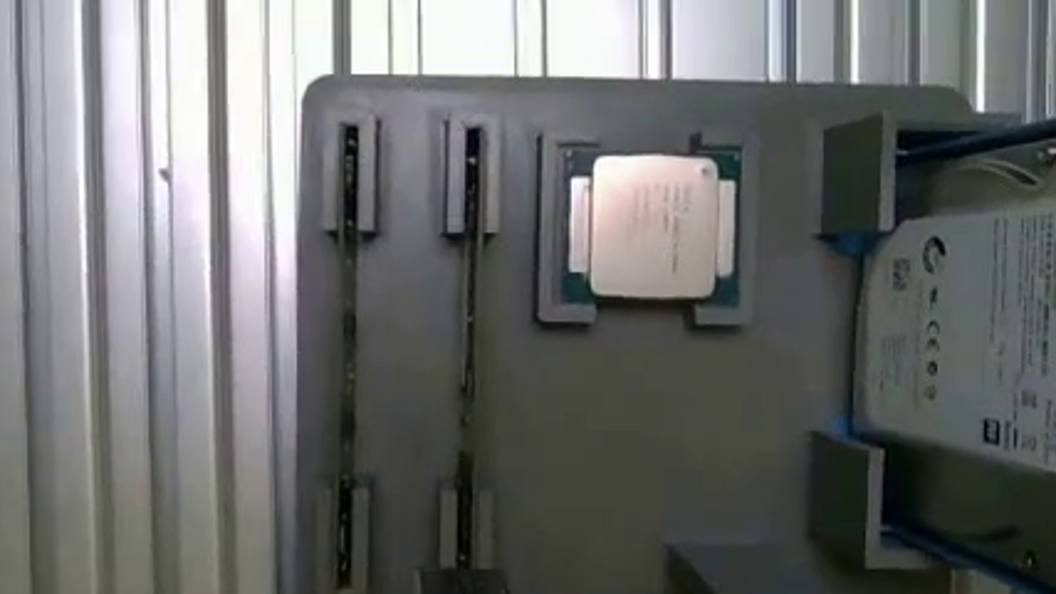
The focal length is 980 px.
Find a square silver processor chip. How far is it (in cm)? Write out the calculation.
Position in the image: (651, 201)
Opposite edges: (654, 154), (654, 298)
Apparent size = 298 - 154 = 144 px
Real size ≈ 4.2 cm
Distance = focal length × real size / apparent size = 980 × 4.2 / 144 = 28.6 cm
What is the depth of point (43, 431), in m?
0.32
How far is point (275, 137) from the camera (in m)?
0.31
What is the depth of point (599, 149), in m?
0.29
